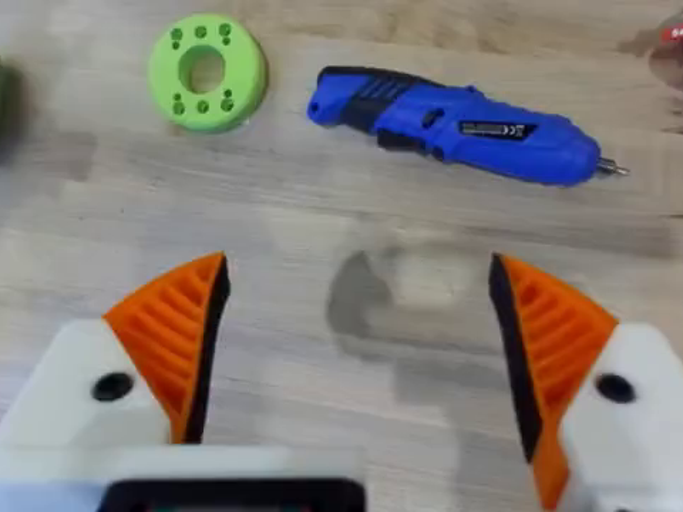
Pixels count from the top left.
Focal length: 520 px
The camera is separated from the screwdriver at (457, 128) by 13.6 in.
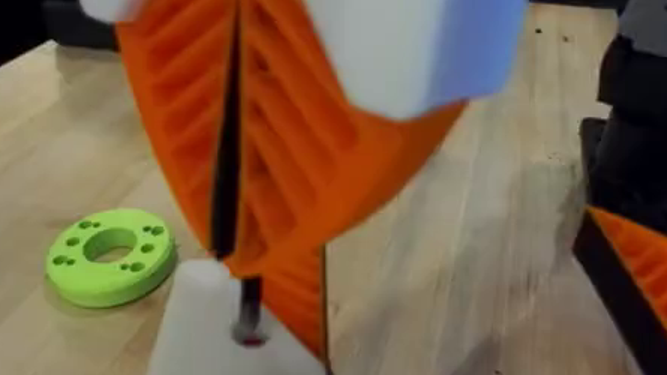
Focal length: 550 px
The camera is separated from the empty holder at (213, 362) by 4.5 in.
